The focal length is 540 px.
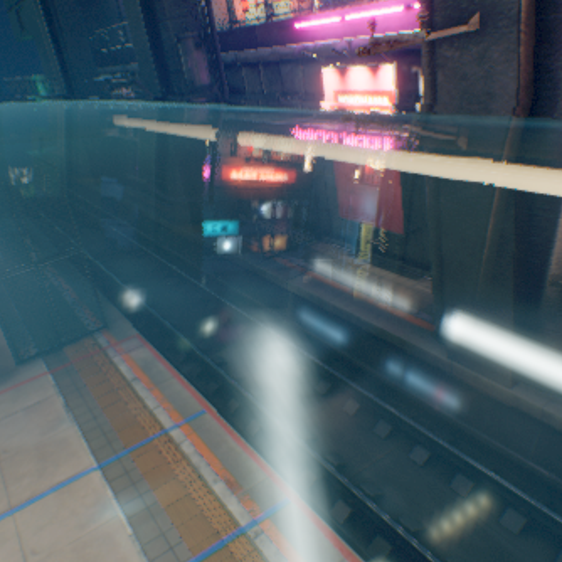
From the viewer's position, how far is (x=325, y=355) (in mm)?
14571

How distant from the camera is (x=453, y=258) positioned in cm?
1045

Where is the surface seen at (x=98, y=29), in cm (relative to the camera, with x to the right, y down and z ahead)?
(-1187, -1632, 3381)

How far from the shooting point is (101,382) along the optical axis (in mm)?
12738

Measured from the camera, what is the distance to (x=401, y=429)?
11.7m

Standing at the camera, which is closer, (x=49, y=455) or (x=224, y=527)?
(x=224, y=527)

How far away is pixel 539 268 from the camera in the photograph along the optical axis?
9452mm

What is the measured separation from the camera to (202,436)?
10.6 meters

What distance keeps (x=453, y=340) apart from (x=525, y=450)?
2372 mm

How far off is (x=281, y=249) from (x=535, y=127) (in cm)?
1671

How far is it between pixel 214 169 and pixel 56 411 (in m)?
11.2

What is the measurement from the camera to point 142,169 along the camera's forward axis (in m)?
32.1

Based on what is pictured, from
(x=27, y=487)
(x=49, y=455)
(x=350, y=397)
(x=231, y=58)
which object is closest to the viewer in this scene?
(x=27, y=487)

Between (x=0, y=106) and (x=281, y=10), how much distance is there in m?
42.3

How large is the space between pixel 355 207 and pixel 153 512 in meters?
9.85

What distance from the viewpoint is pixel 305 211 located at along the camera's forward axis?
1906 centimetres

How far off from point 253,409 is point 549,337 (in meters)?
6.50

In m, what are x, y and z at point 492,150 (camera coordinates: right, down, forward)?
(0.72, -0.45, 1.86)

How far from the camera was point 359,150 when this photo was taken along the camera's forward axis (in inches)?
92.1

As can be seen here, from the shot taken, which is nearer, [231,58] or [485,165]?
[485,165]

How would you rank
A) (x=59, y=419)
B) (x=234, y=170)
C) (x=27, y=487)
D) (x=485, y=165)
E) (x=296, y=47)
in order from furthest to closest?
(x=234, y=170), (x=296, y=47), (x=59, y=419), (x=27, y=487), (x=485, y=165)

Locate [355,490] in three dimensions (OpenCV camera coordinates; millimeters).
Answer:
(1334, 3789, 9991)

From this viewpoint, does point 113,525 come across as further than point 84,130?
Yes
